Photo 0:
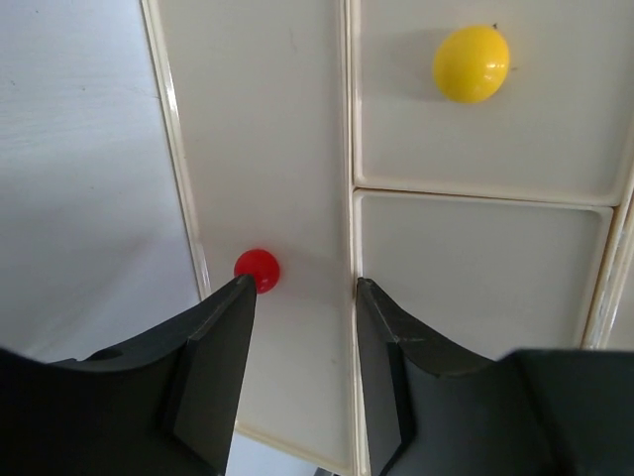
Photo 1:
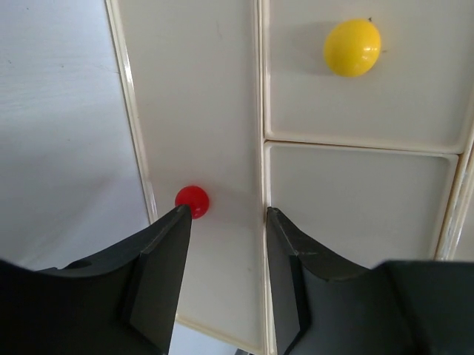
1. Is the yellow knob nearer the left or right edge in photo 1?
right
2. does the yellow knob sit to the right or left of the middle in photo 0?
right
